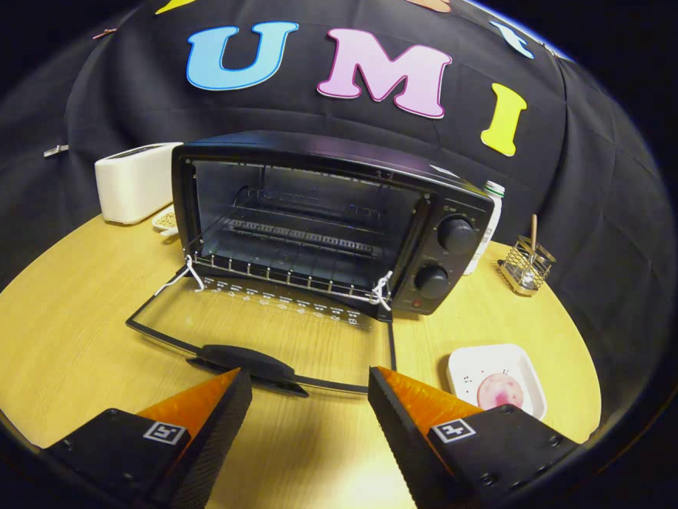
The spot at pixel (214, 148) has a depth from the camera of 0.20 m.
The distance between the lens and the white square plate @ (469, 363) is 0.25 m.
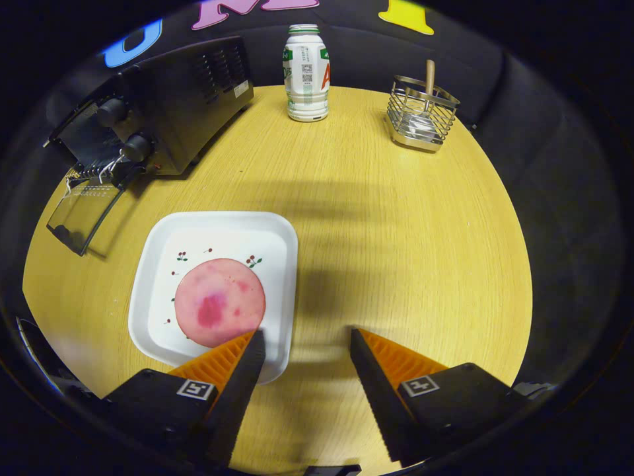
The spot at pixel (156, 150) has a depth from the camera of 0.17 m.
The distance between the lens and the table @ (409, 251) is 0.19 m.
